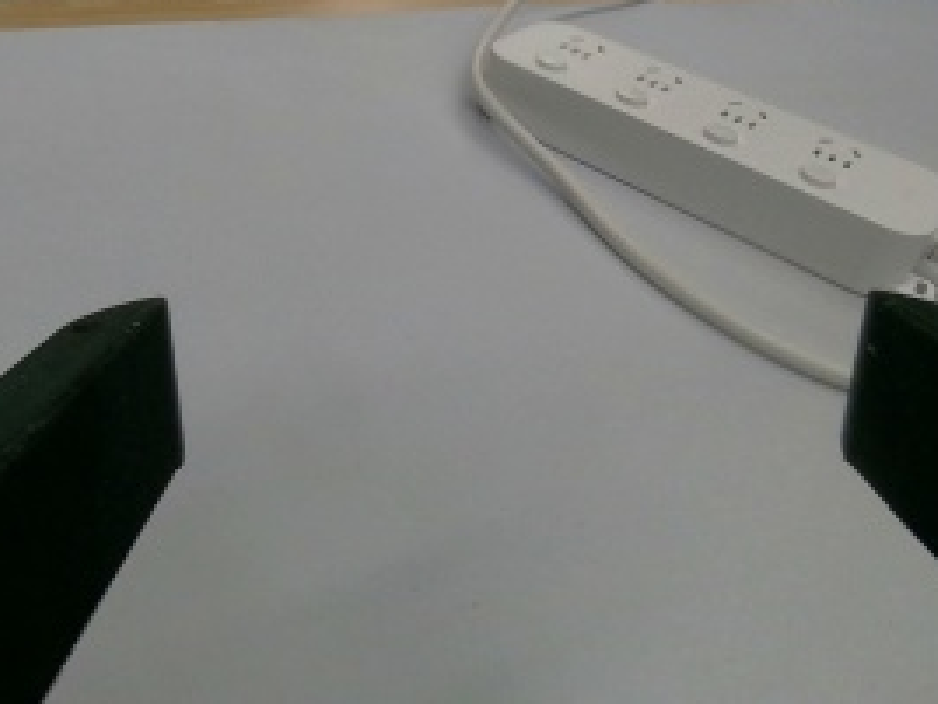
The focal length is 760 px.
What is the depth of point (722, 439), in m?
0.233
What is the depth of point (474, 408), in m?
0.231
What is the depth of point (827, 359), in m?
0.266
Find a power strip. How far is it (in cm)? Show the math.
Pixel: (768, 173)
Opposite edges: (490, 58), (928, 246)
Span in pixels = √((928 − 490)² + (246 − 58)²) = 477 px
Real span ≈ 19.4 cm
Depth = focal length × real span / span in pixels = 760 × 19.4 / 477 = 30.9 cm
